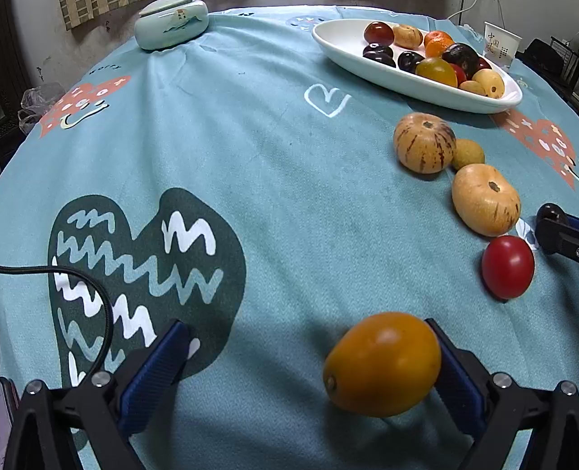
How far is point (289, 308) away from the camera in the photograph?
11.5 cm

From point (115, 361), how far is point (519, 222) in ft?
0.815

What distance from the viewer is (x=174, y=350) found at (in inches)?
3.71

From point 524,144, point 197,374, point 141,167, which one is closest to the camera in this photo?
point 197,374

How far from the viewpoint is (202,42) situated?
0.334 metres

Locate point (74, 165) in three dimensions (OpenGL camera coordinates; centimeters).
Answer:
(-18.4, 6.0, -17.9)

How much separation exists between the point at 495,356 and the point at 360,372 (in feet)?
0.268

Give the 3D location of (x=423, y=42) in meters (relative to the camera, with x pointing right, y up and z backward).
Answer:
(0.191, 0.282, -0.295)

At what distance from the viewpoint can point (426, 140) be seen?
14.1cm

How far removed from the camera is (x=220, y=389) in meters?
0.095

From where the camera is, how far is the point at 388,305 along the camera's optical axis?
115 millimetres

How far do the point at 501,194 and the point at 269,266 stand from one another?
13.0 cm

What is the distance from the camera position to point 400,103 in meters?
0.208

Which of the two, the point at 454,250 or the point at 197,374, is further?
the point at 454,250

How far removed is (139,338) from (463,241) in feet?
0.568

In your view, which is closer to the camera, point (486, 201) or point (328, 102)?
point (486, 201)

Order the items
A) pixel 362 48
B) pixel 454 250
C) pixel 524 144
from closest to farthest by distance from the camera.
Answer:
1. pixel 454 250
2. pixel 524 144
3. pixel 362 48

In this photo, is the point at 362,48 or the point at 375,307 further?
the point at 362,48

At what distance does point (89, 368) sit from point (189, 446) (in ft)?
0.204

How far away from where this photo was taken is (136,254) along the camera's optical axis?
0.131 metres

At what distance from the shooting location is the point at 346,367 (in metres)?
0.074

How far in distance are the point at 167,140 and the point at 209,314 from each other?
5.53 inches

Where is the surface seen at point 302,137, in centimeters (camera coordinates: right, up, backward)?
(0.8, 6.7, -18.2)
